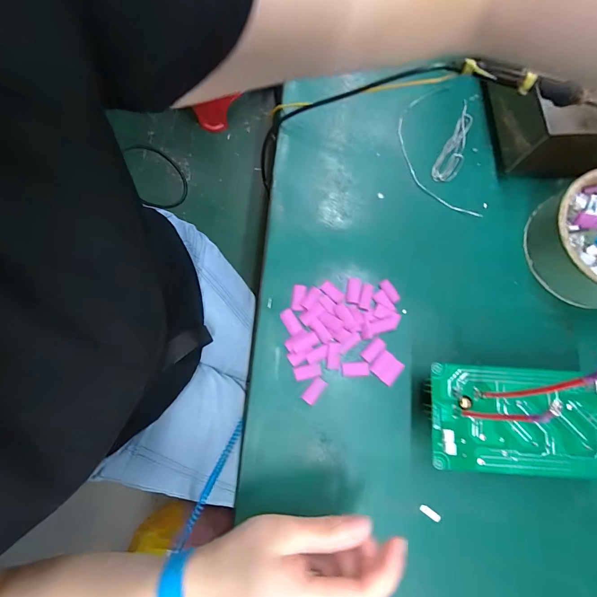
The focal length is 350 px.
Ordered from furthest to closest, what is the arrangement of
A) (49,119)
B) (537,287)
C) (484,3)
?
(537,287)
(484,3)
(49,119)

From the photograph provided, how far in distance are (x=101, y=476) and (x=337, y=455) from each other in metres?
0.350

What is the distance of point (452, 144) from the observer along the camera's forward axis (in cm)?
37.5

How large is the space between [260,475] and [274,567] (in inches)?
3.87

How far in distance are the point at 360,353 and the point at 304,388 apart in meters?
0.063

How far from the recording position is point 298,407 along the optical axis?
323 mm

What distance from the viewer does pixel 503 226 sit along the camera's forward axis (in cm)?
36.2

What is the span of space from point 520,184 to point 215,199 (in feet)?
3.314

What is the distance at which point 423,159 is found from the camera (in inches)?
14.68

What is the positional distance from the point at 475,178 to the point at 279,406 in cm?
31.2

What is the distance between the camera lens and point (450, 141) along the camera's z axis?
14.74 inches

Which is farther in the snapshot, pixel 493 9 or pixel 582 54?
pixel 582 54

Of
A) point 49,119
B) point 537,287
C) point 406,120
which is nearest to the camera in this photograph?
point 49,119

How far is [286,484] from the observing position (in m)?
0.312

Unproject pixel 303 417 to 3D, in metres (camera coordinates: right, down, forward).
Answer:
(0.004, 0.110, 0.321)

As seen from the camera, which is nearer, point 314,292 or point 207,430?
point 314,292

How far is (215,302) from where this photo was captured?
19.75 inches

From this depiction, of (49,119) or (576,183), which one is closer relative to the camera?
(49,119)

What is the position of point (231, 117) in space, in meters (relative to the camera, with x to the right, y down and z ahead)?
(-0.237, -0.639, 1.224)

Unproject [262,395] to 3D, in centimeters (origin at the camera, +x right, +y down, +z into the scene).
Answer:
(-3.4, 9.2, 32.8)

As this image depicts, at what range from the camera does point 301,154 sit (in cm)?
37.8

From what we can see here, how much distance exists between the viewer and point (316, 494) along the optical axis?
1.014ft

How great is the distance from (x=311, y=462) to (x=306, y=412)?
0.144 feet
